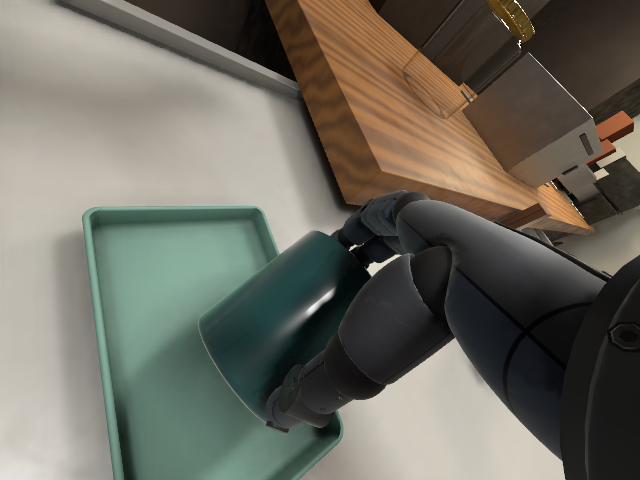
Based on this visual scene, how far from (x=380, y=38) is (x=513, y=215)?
61.6 centimetres

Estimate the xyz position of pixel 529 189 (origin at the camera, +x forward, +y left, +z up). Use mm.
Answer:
(998, -826, 199)

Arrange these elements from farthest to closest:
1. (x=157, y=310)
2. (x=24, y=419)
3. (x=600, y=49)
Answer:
(x=600, y=49) > (x=157, y=310) > (x=24, y=419)

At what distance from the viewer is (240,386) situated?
0.130 metres

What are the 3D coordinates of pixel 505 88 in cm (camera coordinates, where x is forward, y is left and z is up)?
(85.9, -63.0, 51.4)

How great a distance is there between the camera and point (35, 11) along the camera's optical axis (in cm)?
25.6

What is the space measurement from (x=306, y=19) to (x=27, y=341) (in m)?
0.532

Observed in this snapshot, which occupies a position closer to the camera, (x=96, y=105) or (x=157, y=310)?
(x=157, y=310)

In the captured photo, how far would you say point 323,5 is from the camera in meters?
0.530

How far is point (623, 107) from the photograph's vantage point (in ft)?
6.114

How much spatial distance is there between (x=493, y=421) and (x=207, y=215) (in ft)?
1.517

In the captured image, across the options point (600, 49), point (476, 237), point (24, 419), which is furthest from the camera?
point (600, 49)

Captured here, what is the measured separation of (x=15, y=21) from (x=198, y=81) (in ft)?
0.532

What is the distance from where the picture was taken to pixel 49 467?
133mm

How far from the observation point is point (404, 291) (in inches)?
2.69

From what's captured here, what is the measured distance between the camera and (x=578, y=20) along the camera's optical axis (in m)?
1.794

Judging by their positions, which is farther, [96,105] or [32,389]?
[96,105]

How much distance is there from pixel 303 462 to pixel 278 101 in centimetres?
47.9

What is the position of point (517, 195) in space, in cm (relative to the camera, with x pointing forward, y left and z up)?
(77.0, -60.1, 13.5)

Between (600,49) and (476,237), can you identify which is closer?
(476,237)

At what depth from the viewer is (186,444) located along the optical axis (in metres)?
0.164

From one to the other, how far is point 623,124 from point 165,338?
255.4 centimetres

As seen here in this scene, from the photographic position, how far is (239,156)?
0.322 meters
